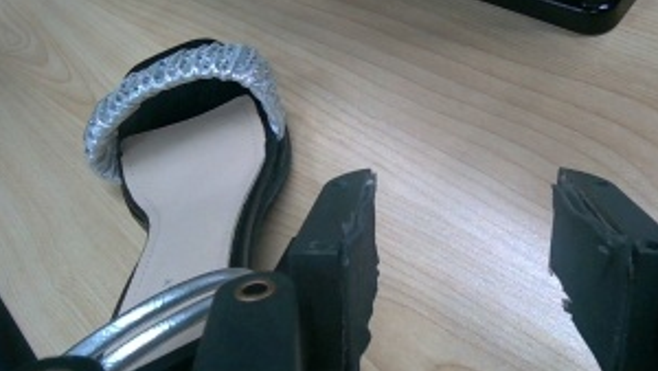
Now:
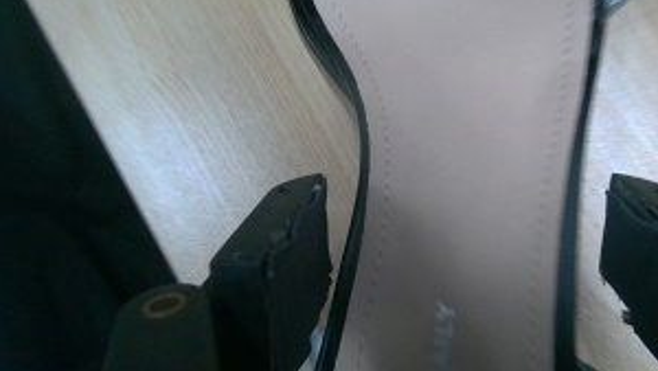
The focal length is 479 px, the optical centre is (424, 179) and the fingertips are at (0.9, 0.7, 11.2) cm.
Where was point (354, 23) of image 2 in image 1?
[151, 194]
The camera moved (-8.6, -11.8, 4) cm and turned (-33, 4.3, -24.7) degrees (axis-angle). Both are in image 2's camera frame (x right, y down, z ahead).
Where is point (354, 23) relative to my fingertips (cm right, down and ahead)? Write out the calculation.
Match in image 1: (151, 194)
Lens distortion: small
With the camera's turn undone = (151, 194) rotated by (33, -4.3, 24.7) degrees = (116, -290)
Parallax in y = -290 - 23 = -313 px
Pixels from centre = -290 - 179 = -469 px
Depth = (focal length × move down - pixels from centre × move ahead) / parallax = (479 × (-11.8) - (-469) × 4) / (-313) = (-5652.2 - (-1876)) / (-313) = -3776.2 / (-313) = 12.1 cm
Right of the camera = (x - centre x) × depth / focal length = (354 - 424) × 12.1 / 479 = -1.8 cm
Down from the camera = (y - centre y) × depth / focal length = (23 - 179) × 12.1 / 479 = -3.9 cm
From the fingertips = (right, down, depth) - fingertips = (-1.8, -3.9, 12.1) - (0.9, 0.7, 11.2) = (-2.7, -4.6, 0.9) cm
Between the fingers? no
